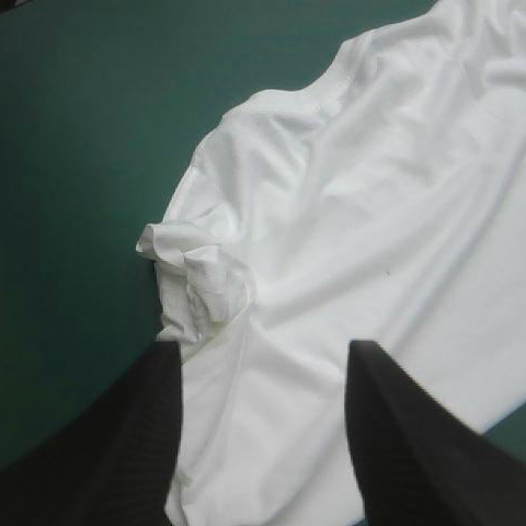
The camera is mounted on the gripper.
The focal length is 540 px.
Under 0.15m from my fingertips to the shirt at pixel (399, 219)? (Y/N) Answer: N.
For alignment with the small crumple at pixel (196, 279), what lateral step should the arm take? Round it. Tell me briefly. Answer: It's 0.04m to the left.
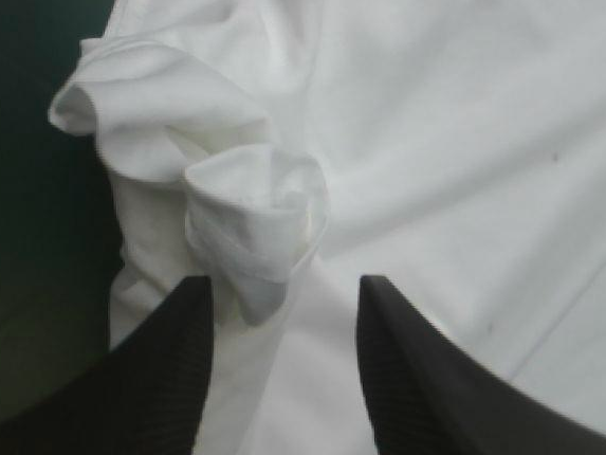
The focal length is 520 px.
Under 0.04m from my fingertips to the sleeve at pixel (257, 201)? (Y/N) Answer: Y.
